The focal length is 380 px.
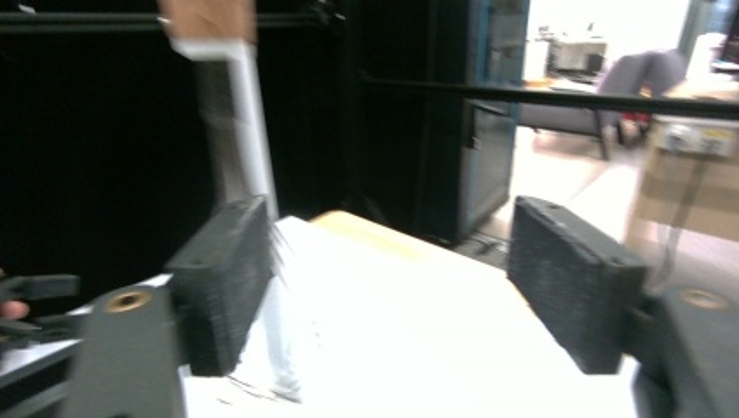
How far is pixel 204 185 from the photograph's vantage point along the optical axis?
1201mm

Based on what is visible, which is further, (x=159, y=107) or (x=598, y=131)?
(x=598, y=131)

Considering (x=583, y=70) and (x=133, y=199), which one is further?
(x=583, y=70)

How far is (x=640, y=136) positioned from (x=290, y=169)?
317.1cm

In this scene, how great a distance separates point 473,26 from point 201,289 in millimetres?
1447

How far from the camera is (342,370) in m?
0.37

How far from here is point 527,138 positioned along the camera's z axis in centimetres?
345.0

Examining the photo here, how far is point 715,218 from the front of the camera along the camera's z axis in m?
1.14

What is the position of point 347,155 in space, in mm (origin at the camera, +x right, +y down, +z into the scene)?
(-81, -218, 1521)

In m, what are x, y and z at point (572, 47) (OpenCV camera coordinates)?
(2.147, -1.704, 3.939)

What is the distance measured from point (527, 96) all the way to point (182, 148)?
39.14 inches

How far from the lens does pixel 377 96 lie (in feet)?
5.13

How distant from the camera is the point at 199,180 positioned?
118.2cm

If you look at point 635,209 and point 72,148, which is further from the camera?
point 635,209

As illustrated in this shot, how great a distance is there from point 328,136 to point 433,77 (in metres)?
0.47

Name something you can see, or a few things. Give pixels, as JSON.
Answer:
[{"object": "white pole", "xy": [257, 157]}]

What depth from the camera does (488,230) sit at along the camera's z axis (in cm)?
195.6

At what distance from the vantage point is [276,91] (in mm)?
1307
